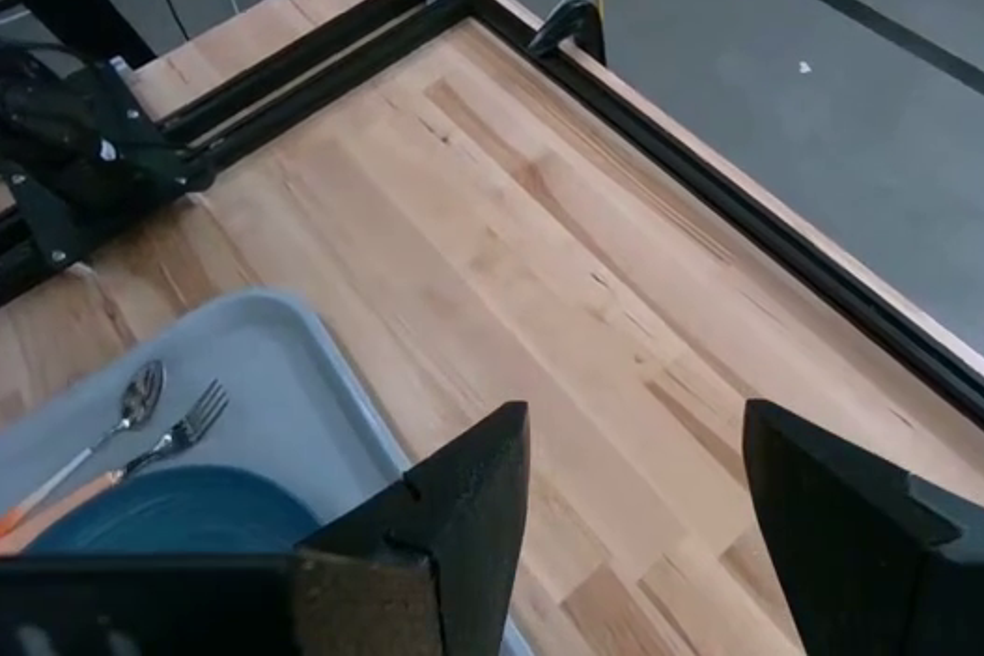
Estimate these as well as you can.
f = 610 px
In the wrist cam, what up/down offset separates the end effector's pointing axis from the fork located at (183, 438) in meters? Format: JSON Count up as positive. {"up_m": -0.173}
How far does the camera sit from the fork located at (183, 438) in meters? Format: JSON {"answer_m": 0.431}
Left or right of the claw is the fork located at (183, 438)? Format: JSON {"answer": "left"}
